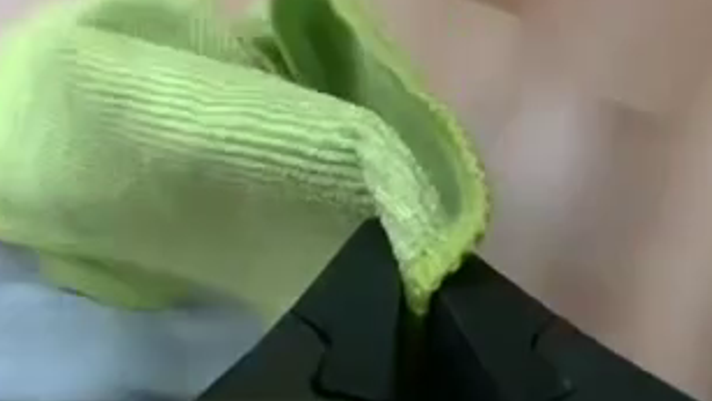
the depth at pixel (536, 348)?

~6.9 cm

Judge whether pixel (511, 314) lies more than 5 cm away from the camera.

yes

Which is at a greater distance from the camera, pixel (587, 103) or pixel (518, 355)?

pixel (587, 103)

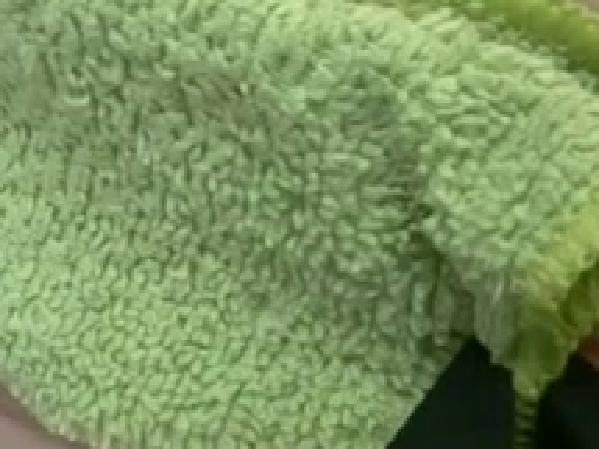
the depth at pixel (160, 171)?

~12.0 cm

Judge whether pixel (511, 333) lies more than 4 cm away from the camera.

yes

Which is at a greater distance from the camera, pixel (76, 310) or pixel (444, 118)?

pixel (76, 310)

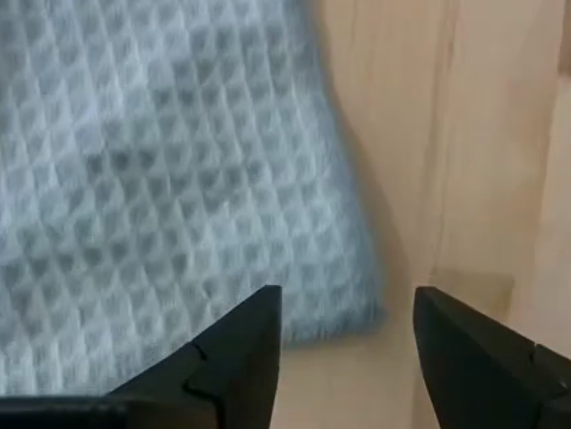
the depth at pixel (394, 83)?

~14.5 cm

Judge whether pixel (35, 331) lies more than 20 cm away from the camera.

no

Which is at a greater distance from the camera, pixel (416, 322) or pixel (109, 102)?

pixel (109, 102)

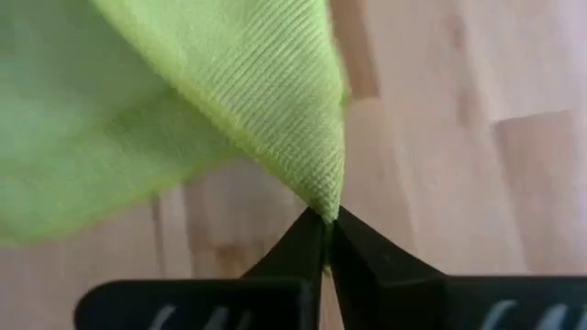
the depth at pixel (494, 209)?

~12.3 cm

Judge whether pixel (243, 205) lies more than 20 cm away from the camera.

no

